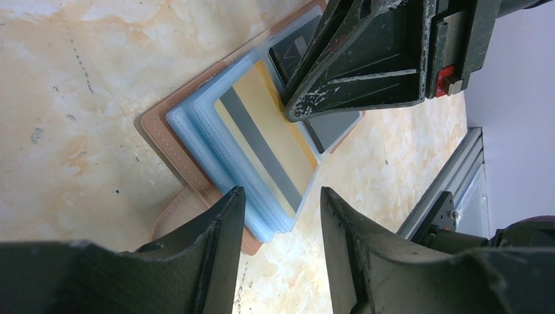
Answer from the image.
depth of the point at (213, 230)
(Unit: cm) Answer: 8.8 cm.
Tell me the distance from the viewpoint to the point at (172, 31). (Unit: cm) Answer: Roughly 14.1 cm.
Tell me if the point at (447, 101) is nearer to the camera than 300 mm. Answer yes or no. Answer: no
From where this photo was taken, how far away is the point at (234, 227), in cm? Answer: Somewhere near 11.5 cm.
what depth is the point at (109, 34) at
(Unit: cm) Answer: Maybe 12.2 cm.
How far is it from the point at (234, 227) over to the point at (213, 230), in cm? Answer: It's about 2.8 cm.
